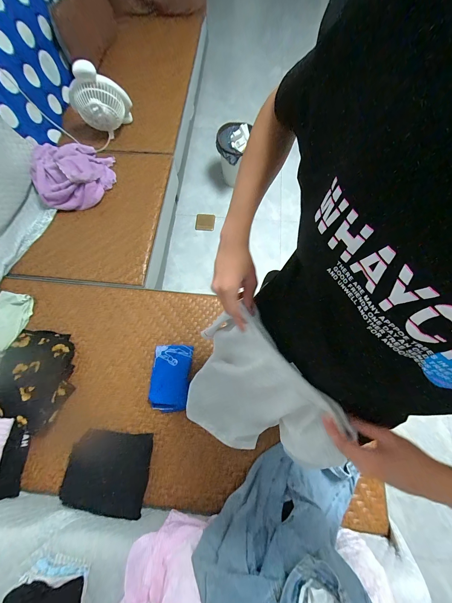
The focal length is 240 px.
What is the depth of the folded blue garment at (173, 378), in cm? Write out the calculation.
Edges: (175, 345), (165, 412)
Real size ≈ 23.0 cm
Size in the image = √((175 - 165)² + (412 - 345)²) = 68 px
Depth = focal length × real size / size in the image = 240 × 23.0 / 68 = 81.2 cm
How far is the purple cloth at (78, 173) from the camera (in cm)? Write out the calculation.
Edges: (30, 175), (116, 175)
Real size ≈ 36.2 cm
Size in the image = 116 - 30 = 86 px
Depth = focal length × real size / size in the image = 240 × 36.2 / 86 = 101.0 cm
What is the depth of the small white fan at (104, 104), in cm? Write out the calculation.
Edges: (71, 69), (133, 119)
Real size ≈ 32.5 cm
Size in the image = √((133 - 71)² + (119 - 69)²) = 80 px
Depth = focal length × real size / size in the image = 240 × 32.5 / 80 = 97.5 cm
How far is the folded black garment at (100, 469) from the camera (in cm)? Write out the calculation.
Edges: (110, 430), (98, 515)
Real size ≈ 25.5 cm
Size in the image = √((110 - 98)² + (515 - 430)²) = 86 px
Depth = focal length × real size / size in the image = 240 × 25.5 / 86 = 71.2 cm
